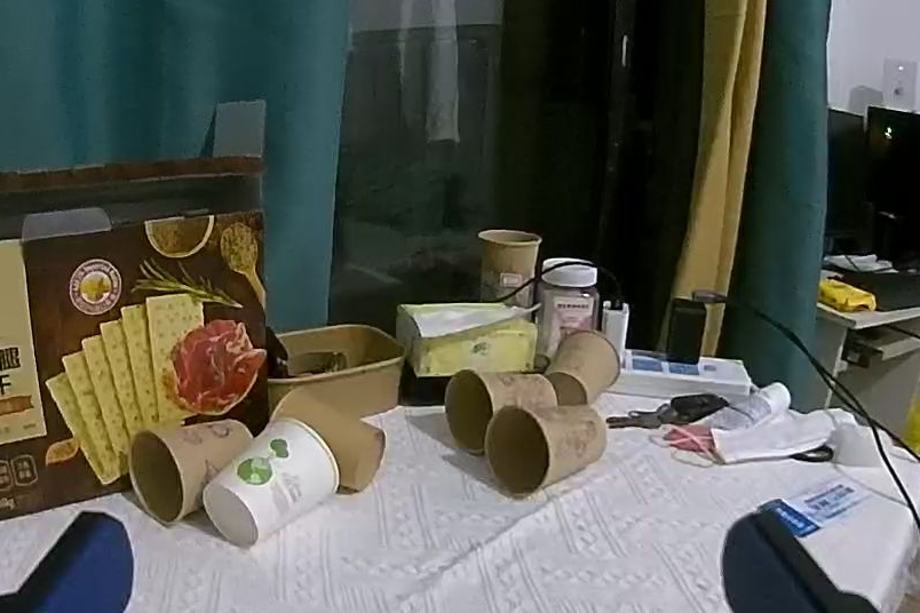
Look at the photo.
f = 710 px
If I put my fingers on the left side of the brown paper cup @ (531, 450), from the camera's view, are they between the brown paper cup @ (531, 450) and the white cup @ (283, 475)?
yes
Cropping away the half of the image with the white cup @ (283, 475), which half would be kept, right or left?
right
